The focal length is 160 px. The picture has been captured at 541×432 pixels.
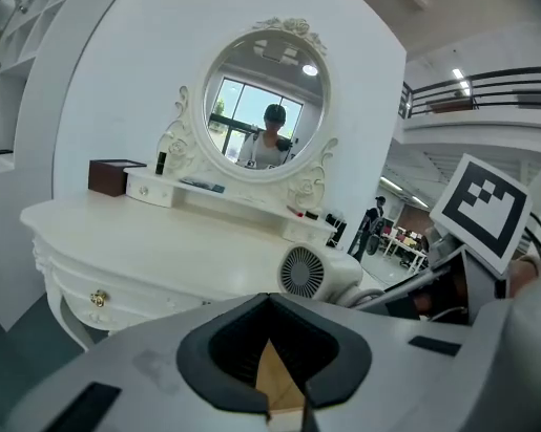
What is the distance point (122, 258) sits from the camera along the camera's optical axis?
200 millimetres

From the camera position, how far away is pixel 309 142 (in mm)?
571

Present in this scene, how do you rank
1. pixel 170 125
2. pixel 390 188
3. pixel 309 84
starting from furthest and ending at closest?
pixel 390 188 → pixel 309 84 → pixel 170 125

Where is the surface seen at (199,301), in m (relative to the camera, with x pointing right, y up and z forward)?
(-0.122, -0.148, 0.239)

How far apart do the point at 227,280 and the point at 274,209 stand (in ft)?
0.99

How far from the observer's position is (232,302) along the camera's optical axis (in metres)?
0.09

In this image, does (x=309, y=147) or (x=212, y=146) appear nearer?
(x=212, y=146)

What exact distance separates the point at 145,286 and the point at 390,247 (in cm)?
619.3

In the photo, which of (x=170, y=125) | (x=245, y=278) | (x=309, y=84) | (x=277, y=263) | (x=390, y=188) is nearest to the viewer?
(x=245, y=278)

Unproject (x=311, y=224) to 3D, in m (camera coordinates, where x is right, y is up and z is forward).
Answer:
(0.134, -0.029, 0.511)

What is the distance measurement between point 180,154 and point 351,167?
68.2 centimetres

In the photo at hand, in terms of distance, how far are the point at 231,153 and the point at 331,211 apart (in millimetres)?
469

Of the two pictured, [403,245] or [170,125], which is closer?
[170,125]

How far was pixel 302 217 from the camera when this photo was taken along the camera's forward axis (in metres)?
0.53

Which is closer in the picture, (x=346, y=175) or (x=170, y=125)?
(x=170, y=125)

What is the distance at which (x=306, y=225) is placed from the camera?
521 mm

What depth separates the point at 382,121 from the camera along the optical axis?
61.9 centimetres

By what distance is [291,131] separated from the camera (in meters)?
0.57

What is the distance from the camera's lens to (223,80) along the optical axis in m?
0.47

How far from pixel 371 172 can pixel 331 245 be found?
41.3 cm

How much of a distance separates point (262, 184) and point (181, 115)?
0.39 metres

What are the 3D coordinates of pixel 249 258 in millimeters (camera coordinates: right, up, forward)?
(-47, -97, 352)

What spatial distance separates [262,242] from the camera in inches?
18.00
